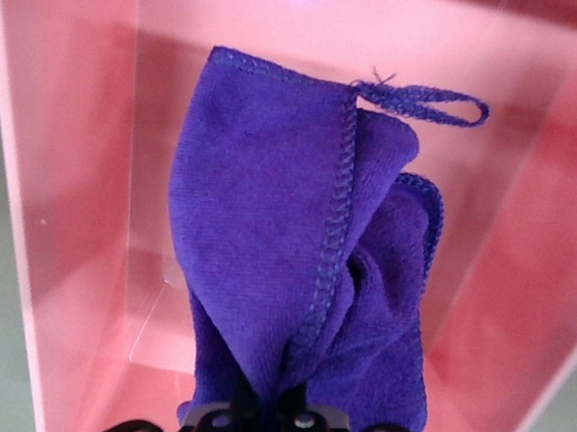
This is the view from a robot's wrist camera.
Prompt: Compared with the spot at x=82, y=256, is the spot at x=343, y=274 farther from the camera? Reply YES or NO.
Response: NO

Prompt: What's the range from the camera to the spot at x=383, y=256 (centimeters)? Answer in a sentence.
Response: That's 16.8 cm.

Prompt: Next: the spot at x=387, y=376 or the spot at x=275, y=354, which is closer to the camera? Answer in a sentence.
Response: The spot at x=275, y=354 is the nearer one.

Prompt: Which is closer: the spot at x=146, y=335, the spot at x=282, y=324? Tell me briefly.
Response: The spot at x=282, y=324.

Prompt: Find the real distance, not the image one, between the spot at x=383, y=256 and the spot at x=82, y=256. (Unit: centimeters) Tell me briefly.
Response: roughly 15.6 cm

